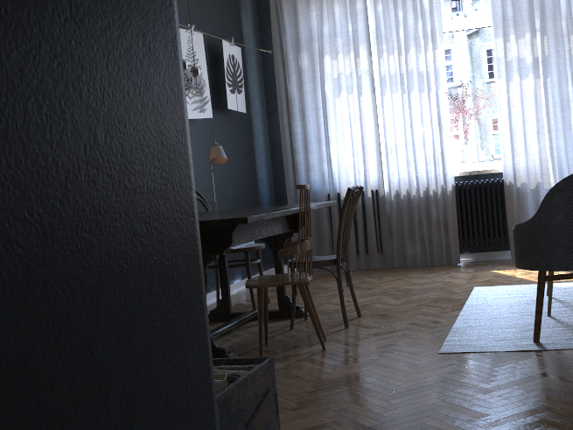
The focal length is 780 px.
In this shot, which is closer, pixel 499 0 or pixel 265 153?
pixel 499 0

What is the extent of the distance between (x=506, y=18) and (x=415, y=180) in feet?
5.30

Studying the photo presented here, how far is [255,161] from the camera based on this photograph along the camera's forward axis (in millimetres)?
7279

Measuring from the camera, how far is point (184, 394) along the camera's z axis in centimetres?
168

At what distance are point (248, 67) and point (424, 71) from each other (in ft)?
5.36

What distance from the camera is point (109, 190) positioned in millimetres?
1468

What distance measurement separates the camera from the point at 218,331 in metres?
4.49

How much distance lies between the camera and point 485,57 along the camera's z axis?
281 inches

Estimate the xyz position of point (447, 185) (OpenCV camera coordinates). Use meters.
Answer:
(1.45, -0.27, 6.90)

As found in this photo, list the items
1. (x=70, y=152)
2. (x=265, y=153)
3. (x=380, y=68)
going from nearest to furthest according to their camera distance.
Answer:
1. (x=70, y=152)
2. (x=380, y=68)
3. (x=265, y=153)

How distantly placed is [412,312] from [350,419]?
210 cm

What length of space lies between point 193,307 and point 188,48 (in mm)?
4389

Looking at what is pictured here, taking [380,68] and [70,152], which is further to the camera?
[380,68]

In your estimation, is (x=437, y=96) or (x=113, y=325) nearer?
(x=113, y=325)

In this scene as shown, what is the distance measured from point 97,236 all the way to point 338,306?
155 inches

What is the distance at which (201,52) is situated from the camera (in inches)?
240

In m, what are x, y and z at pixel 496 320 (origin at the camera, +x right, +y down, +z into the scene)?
(1.16, 0.59, 4.21)

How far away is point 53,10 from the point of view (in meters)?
1.35

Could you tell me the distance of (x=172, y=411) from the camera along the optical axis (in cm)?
163

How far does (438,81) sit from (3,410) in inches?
242

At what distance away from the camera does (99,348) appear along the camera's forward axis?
4.57 feet

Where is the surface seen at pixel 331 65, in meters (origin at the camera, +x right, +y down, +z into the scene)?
(0.42, -1.39, 7.22)

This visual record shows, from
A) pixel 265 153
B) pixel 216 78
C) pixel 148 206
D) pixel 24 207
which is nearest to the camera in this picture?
pixel 24 207
